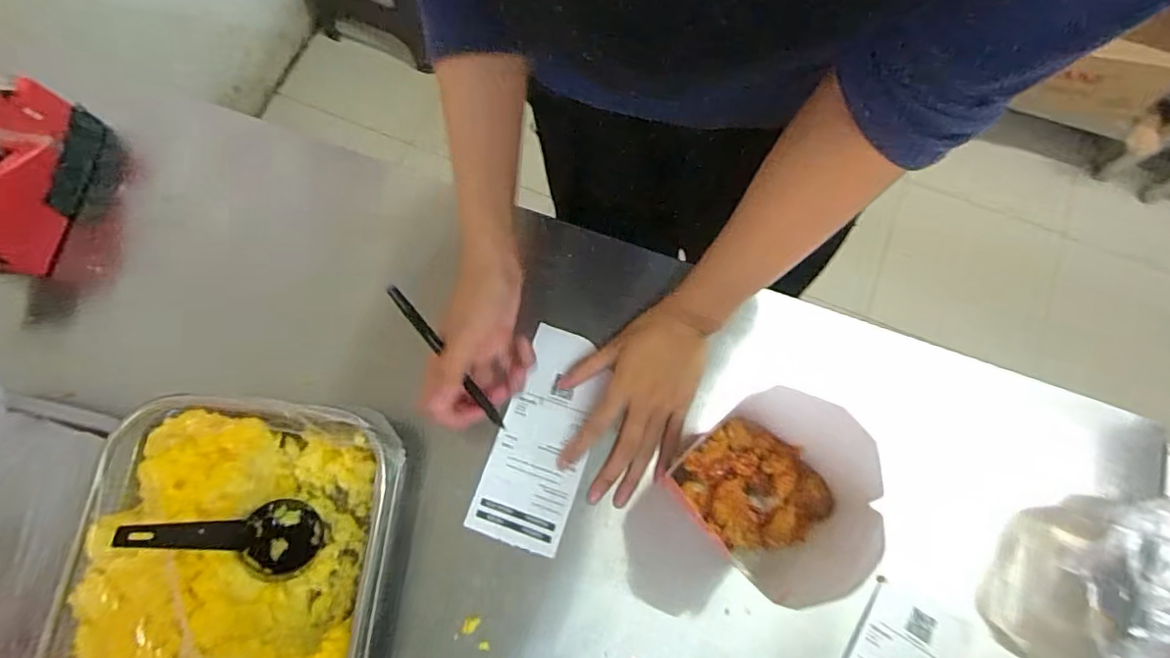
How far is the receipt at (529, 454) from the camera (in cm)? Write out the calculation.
Edges: (582, 337), (508, 544)
Real span: about 18.8 cm
Span in the image = sqrt((582 - 508)^2 + (544 - 337)^2) = 220 px
Focal length: about 580 px
Distance from the camera = focal length * real span / span in the image = 580 * 18.8 / 220 = 49.6 cm
